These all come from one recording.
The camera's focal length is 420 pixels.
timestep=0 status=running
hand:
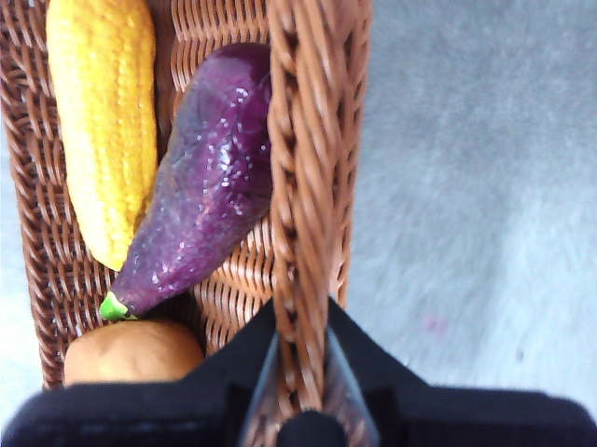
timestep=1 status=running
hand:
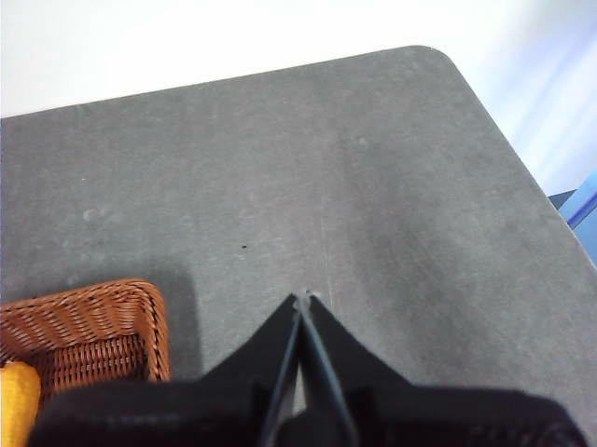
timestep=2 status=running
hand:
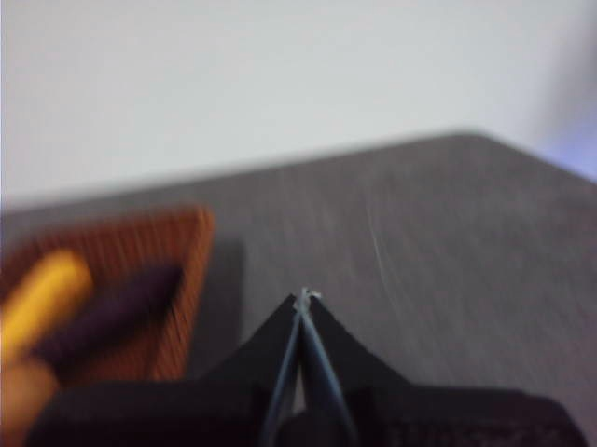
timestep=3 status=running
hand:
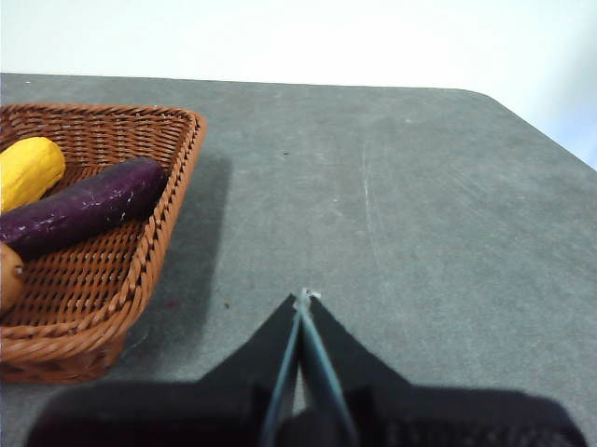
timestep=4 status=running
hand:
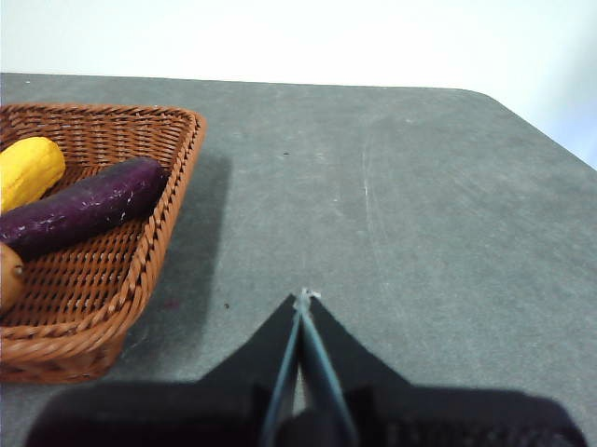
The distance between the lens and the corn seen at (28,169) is 323 millimeters.
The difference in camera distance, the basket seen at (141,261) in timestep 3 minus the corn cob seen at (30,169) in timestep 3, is -106 millimeters.
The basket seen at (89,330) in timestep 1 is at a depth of 393 millimeters.
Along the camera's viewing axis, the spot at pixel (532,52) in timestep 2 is 752 millimeters out.
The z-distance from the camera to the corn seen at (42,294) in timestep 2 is 339 millimeters.
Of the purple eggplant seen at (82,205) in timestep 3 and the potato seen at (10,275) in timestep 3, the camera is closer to the potato.
